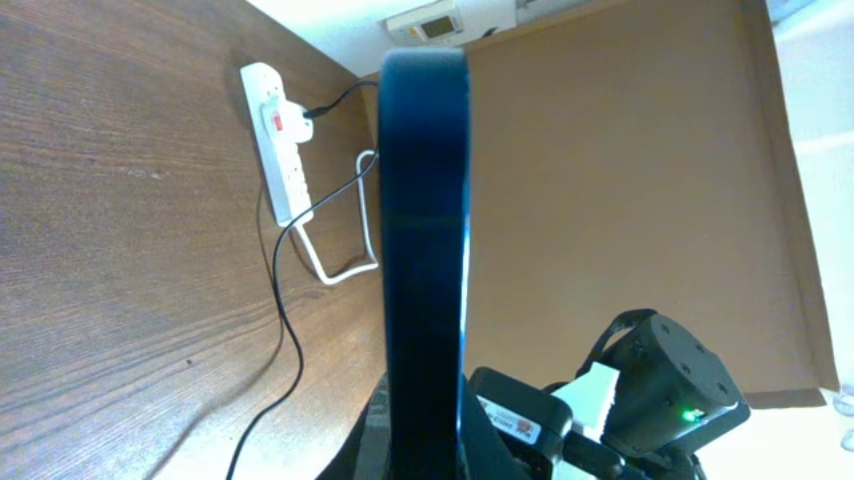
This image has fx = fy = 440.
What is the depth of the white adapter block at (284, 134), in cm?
55.4
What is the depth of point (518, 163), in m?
0.911
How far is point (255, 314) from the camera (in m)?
0.472
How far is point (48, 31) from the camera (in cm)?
31.5
